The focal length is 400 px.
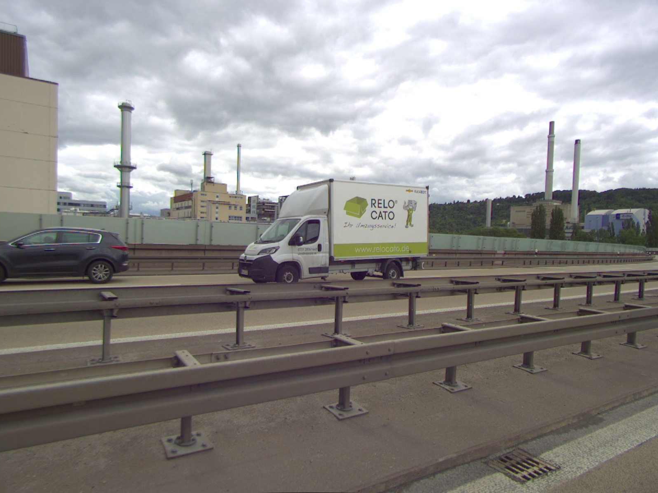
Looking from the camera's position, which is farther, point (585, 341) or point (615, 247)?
point (615, 247)

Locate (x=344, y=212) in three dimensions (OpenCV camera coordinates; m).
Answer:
(0.47, -1.04, 12.80)

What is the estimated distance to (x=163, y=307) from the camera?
4.33m

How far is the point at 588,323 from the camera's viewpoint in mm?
5031

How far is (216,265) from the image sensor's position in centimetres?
1818

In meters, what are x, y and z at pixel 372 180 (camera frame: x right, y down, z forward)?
(1.40, -2.05, 13.23)

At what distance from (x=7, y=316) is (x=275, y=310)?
13.8 feet

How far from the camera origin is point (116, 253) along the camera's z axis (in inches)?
480

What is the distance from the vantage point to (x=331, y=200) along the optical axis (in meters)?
12.9

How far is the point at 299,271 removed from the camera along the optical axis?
39.1 ft

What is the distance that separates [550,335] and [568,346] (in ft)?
5.74

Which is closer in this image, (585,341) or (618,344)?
(585,341)

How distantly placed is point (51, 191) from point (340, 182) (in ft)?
93.7

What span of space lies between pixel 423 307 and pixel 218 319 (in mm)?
4004

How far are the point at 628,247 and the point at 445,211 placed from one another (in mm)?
55892

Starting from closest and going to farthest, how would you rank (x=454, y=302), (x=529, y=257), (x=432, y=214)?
1. (x=454, y=302)
2. (x=432, y=214)
3. (x=529, y=257)

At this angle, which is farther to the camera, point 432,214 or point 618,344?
point 432,214

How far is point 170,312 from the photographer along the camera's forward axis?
4396 mm

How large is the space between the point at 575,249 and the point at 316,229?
121 feet

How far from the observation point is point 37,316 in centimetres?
370

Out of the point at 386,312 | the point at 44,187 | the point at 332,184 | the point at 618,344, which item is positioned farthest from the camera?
the point at 44,187

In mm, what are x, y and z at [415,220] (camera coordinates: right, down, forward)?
(3055, -882, 14434)

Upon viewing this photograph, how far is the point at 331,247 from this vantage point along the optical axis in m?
12.4
